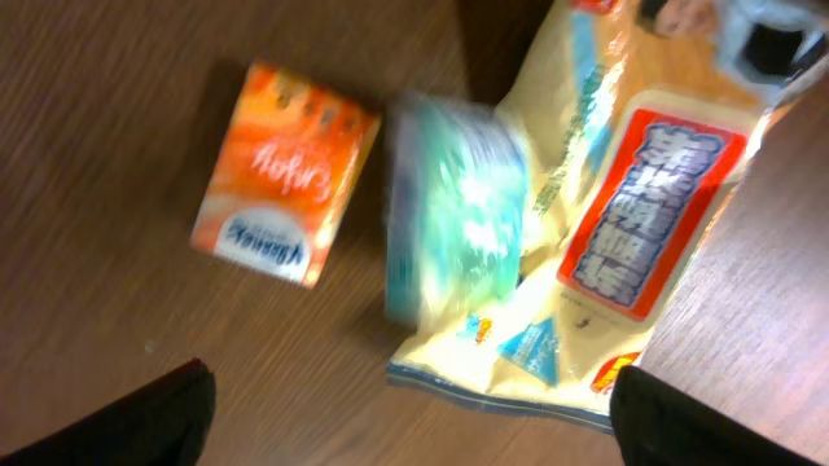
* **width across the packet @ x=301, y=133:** 0.051 metres
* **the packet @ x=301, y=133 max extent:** 0.076 metres
